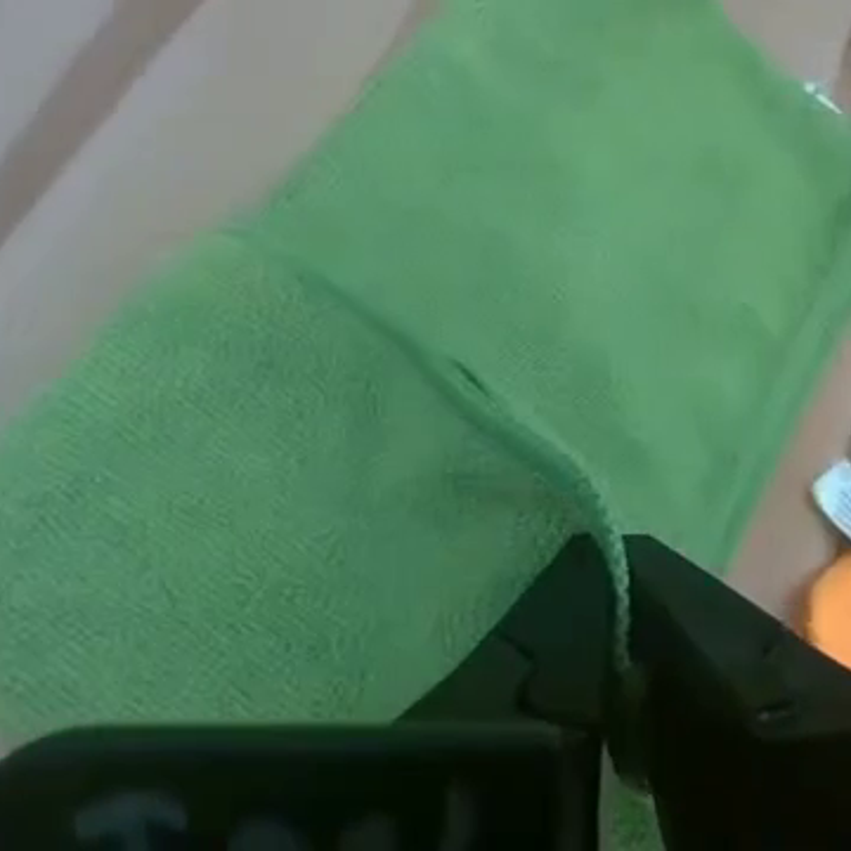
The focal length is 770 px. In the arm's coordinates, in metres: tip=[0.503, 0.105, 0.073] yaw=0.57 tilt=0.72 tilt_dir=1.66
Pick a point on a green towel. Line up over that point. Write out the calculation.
Green towel: at (485, 405)
Spot straight below the gripper: (454, 590)
Gap right in the image ≈ 0.007 m
Gap up in the image ≈ 0.046 m
Image right, in the arm's axes = (cos(yaw), sin(yaw)) = (cos(0.57), sin(0.57)) = (0.842, 0.540)
Image up, in the arm's axes = (-sin(yaw), cos(yaw)) = (-0.540, 0.842)
Move = gap right × image right + gap up × image up = 0.007 × (0.842, 0.540) + 0.046 × (-0.540, 0.842) = (-0.019, 0.043) m
Target = tip + move = (0.503, 0.105) + (-0.019, 0.043) = (0.484, 0.148) m
Length of the move = √((-0.019)² + 0.043²) = 0.047 m
Lined up before moving (within 0.02 m)? 0.047 ≥ 0.02, so no
